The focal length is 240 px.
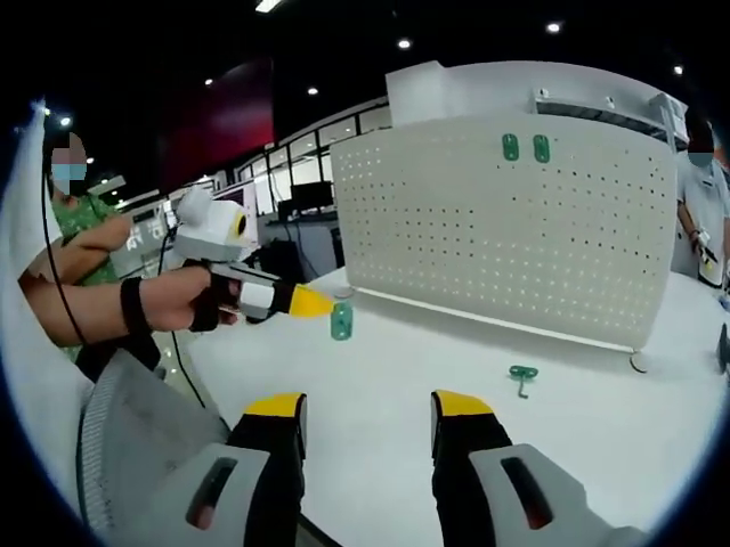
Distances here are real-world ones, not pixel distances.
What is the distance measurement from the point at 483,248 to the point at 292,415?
1.284ft

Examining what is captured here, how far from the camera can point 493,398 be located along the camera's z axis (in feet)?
0.846

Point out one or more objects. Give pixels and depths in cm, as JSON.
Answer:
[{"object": "small green plastic hook", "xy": [341, 320], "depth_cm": 24.5}, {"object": "white perforated mounting board", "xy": [513, 245], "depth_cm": 34.2}]

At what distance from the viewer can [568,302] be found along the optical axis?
0.302 m

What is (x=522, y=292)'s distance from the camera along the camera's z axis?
0.357 m

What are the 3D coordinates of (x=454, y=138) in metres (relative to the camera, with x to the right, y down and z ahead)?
(0.143, -0.240, 0.332)

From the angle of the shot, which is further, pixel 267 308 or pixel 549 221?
pixel 549 221

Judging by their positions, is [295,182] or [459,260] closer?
[459,260]

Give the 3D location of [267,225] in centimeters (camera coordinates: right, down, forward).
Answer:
(-130.5, -74.0, 286.7)

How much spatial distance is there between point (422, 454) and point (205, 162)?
902 millimetres

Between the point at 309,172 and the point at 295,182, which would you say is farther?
the point at 295,182

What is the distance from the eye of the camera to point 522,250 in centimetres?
33.4

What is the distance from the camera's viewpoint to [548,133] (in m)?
0.231

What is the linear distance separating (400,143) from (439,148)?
79 millimetres

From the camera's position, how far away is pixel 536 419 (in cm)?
20.4

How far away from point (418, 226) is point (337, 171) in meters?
0.238

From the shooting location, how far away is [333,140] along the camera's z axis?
4014 millimetres

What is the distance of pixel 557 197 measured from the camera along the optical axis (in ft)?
0.868
